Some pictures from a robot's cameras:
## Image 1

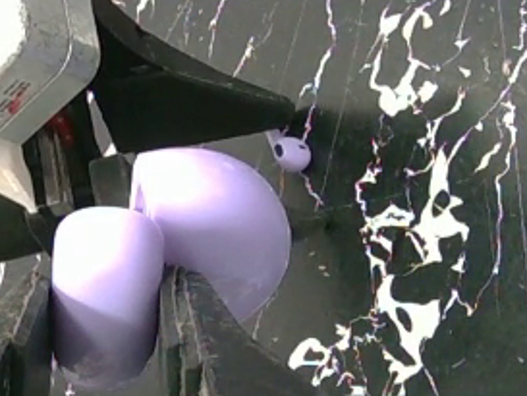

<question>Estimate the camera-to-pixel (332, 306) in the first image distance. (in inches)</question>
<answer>11.9</answer>
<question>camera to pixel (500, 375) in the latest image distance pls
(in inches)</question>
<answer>9.9</answer>
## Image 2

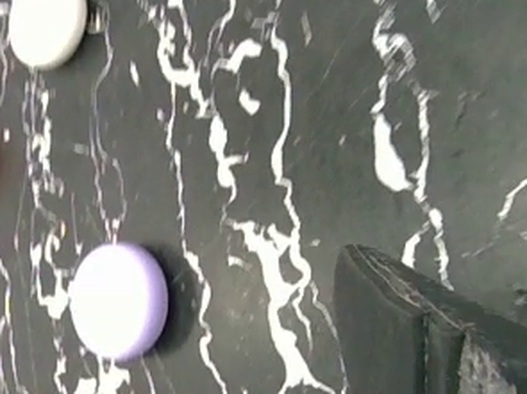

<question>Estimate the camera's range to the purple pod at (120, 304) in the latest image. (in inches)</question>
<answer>11.2</answer>
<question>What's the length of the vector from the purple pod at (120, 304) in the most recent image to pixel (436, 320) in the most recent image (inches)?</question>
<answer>7.9</answer>
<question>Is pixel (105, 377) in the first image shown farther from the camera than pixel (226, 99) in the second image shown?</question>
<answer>nope</answer>
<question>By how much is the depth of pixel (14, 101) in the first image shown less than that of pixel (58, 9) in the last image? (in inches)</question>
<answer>5.9</answer>
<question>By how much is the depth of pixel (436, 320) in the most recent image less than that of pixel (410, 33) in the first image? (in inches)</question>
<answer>7.4</answer>
